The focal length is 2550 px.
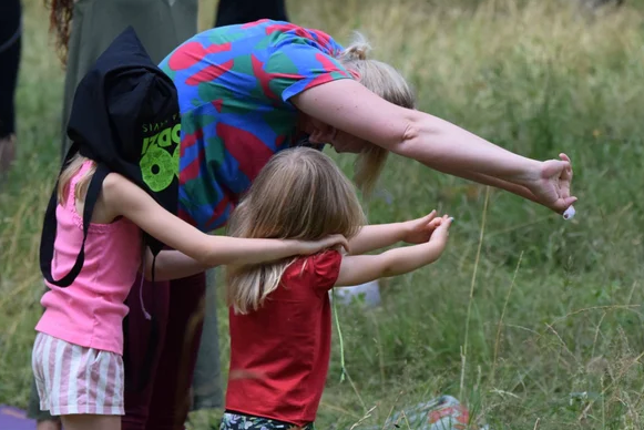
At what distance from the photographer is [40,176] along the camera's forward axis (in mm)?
12910

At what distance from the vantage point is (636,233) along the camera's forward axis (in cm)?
1094

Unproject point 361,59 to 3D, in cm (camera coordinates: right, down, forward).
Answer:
(9, -36, 590)

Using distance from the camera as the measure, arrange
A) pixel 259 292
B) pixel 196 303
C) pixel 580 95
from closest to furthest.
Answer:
pixel 259 292, pixel 196 303, pixel 580 95

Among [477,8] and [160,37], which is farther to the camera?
[477,8]

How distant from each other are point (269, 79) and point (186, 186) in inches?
20.4

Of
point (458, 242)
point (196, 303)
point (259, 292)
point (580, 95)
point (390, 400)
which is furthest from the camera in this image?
point (580, 95)

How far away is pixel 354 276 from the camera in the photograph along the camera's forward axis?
551cm

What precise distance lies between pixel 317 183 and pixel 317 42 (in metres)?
0.47

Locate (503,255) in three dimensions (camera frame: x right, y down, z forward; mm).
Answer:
(813, 181, 11427)

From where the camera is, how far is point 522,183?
5486mm

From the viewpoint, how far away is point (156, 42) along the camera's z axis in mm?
7257

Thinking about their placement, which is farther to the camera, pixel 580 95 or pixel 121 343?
pixel 580 95

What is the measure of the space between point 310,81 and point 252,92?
0.25m

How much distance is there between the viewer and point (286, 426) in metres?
5.43

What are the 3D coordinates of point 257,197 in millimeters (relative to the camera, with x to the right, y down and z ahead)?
(-138, -37, 5497)

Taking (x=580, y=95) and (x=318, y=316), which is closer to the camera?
(x=318, y=316)

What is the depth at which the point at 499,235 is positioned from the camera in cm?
1168

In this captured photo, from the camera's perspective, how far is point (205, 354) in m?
7.85

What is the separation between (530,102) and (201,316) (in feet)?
29.2

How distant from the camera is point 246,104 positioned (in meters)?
5.77

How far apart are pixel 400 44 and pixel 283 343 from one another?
14.9 meters

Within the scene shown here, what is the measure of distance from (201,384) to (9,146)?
5.58m
